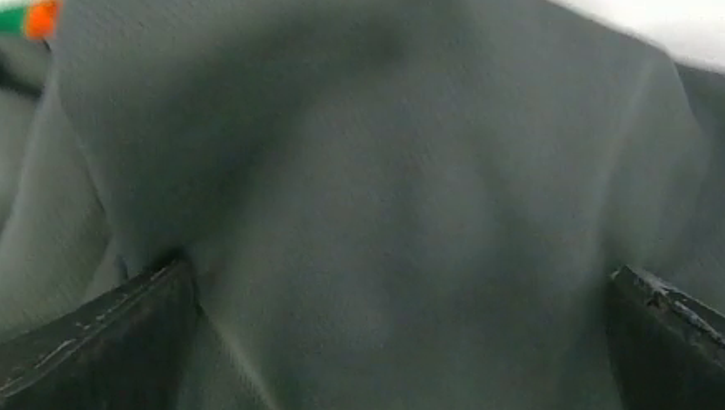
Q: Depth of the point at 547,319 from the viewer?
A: The point at 547,319 sits 13.7 centimeters from the camera.
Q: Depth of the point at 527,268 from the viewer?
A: The point at 527,268 sits 13.5 centimeters from the camera.
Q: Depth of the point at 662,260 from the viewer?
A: The point at 662,260 sits 14.2 centimeters from the camera.
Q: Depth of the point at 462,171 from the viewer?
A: The point at 462,171 sits 13.3 centimeters from the camera.
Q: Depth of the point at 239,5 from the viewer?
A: The point at 239,5 sits 12.9 centimeters from the camera.
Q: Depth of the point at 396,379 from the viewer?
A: The point at 396,379 sits 13.4 centimeters from the camera.
